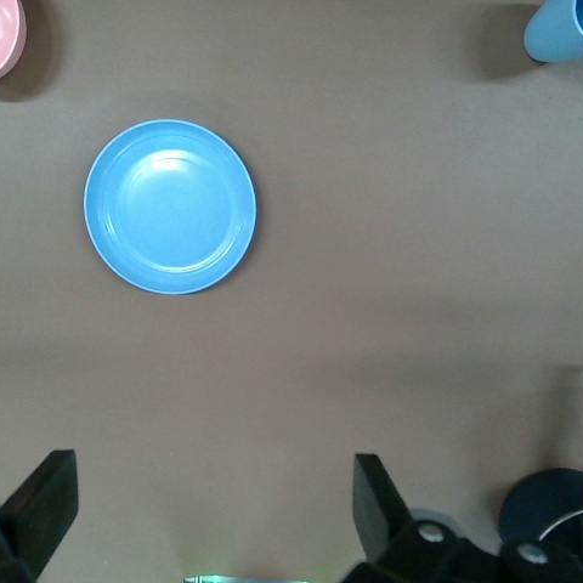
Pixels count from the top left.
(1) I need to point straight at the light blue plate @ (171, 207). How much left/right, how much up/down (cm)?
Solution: 7.9 to the left, 11.5 up
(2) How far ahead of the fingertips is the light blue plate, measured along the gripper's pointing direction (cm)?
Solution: 40.9
